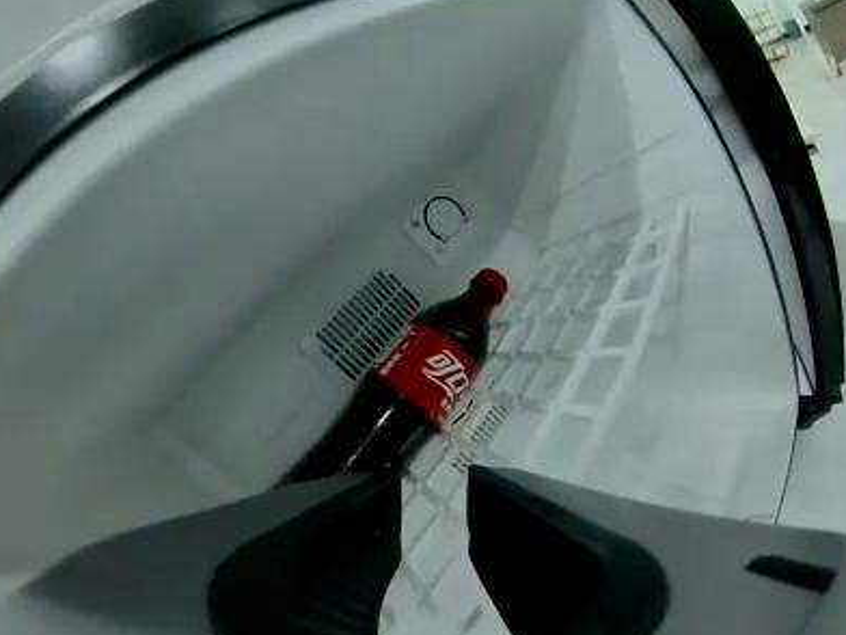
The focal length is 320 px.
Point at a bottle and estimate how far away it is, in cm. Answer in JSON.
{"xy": [413, 389], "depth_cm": 19.2}
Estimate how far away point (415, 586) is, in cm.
13.0
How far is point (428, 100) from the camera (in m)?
0.122
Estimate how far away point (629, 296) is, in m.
0.174
